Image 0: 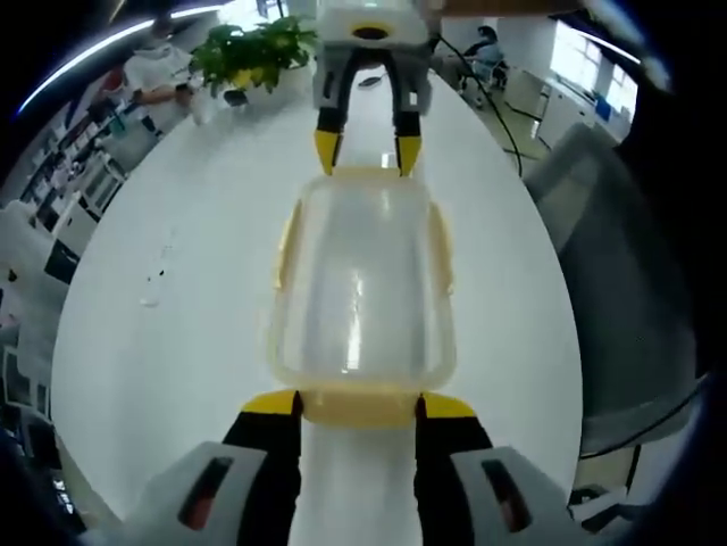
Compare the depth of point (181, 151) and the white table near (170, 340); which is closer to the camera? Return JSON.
{"result": "white table near (170, 340)"}

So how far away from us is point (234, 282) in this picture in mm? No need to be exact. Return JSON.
{"result_mm": 262}

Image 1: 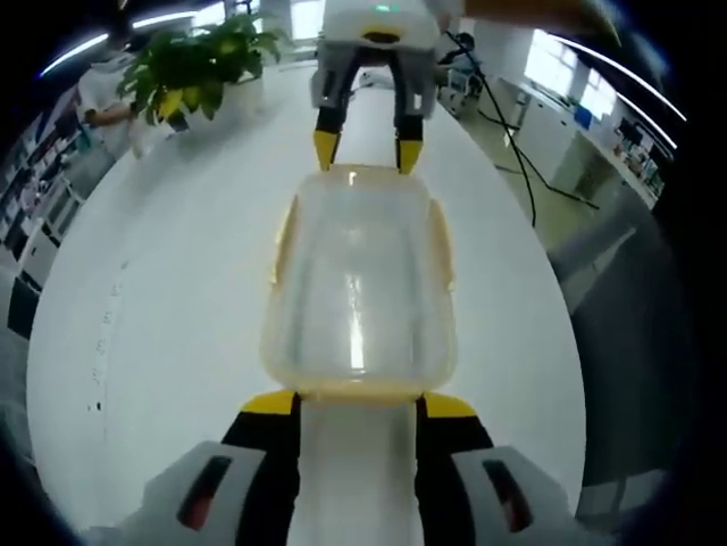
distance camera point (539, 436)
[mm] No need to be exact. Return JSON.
{"result_mm": 145}

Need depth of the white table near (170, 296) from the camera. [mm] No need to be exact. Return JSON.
{"result_mm": 206}

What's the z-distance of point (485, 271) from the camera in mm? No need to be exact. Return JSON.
{"result_mm": 235}

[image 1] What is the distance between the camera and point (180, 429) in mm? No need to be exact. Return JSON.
{"result_mm": 141}

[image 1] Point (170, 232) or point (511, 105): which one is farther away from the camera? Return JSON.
{"result": "point (511, 105)"}

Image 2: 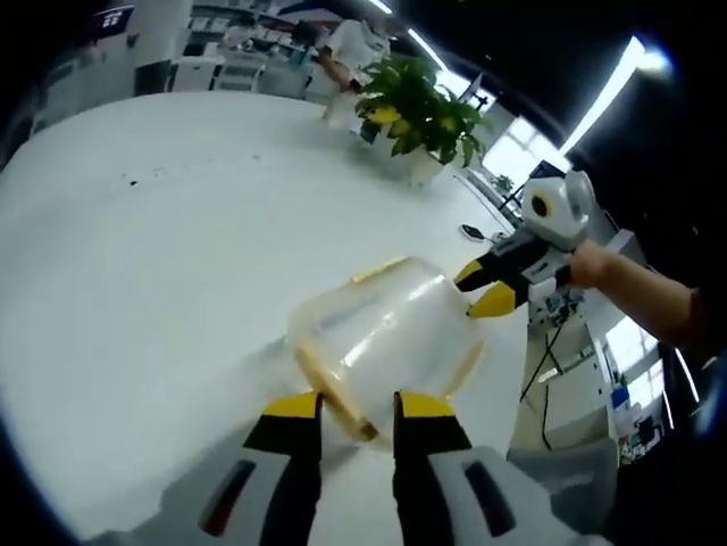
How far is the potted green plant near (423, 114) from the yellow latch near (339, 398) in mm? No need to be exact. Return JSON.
{"result_mm": 563}

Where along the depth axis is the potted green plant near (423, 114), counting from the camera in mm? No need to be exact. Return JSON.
{"result_mm": 434}

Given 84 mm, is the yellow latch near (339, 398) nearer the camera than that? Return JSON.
{"result": false}

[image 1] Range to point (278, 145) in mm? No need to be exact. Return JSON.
{"result_mm": 353}

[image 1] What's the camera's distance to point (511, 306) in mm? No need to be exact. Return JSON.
{"result_mm": 215}

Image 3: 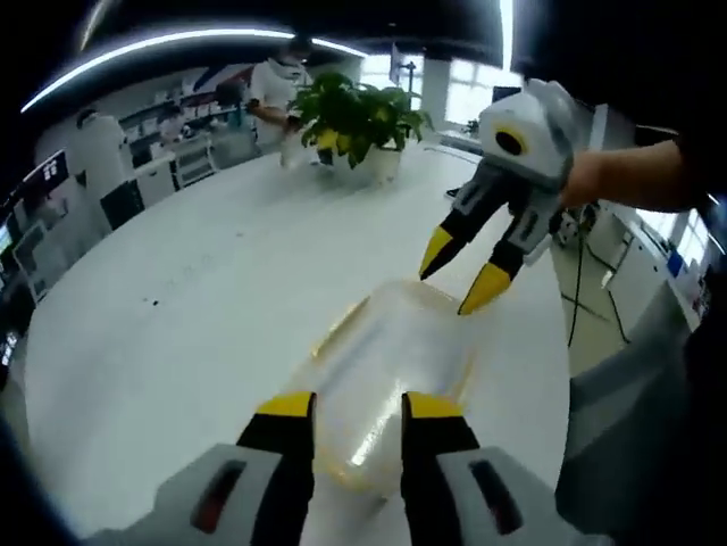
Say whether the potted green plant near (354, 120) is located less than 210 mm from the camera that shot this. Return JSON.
{"result": false}

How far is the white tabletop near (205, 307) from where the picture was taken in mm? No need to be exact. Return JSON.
{"result_mm": 281}

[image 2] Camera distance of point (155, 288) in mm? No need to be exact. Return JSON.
{"result_mm": 149}

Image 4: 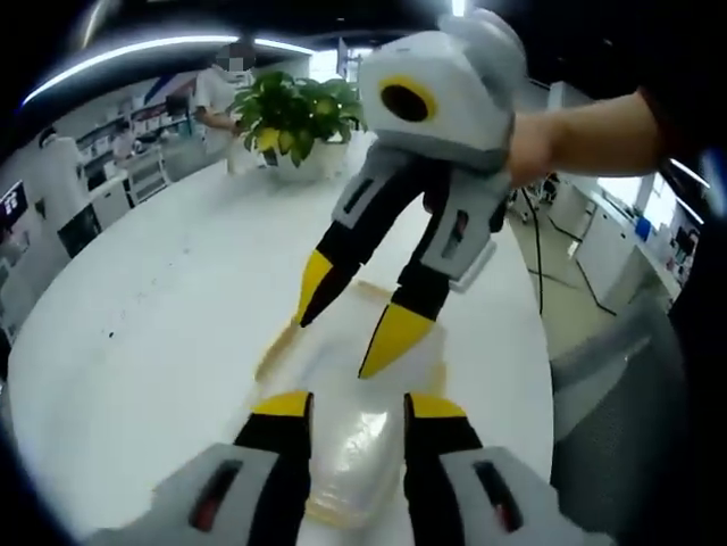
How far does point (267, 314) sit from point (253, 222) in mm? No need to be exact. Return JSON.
{"result_mm": 246}

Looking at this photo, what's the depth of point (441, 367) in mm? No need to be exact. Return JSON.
{"result_mm": 232}

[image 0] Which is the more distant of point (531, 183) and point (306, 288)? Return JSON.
{"result": "point (531, 183)"}

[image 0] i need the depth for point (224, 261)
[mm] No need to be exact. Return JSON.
{"result_mm": 279}

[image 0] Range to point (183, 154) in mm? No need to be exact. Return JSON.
{"result_mm": 478}

